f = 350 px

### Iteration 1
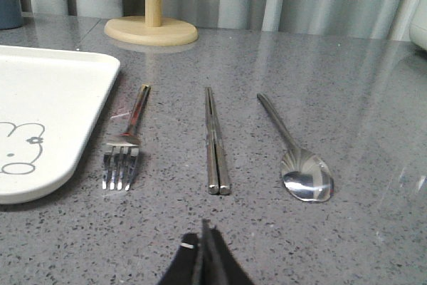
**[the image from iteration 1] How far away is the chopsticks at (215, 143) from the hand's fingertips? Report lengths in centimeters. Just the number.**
16.8


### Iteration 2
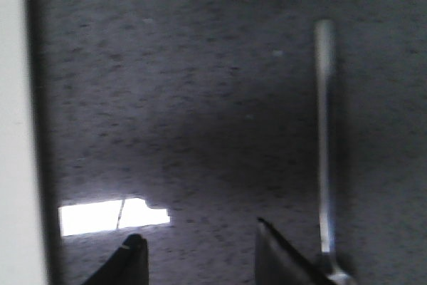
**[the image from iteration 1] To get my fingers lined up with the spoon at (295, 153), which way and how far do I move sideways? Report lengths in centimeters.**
right 7.4

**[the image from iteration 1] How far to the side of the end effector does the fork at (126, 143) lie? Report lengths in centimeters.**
left 5.4

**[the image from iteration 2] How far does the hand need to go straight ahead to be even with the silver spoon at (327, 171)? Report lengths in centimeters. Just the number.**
9.5

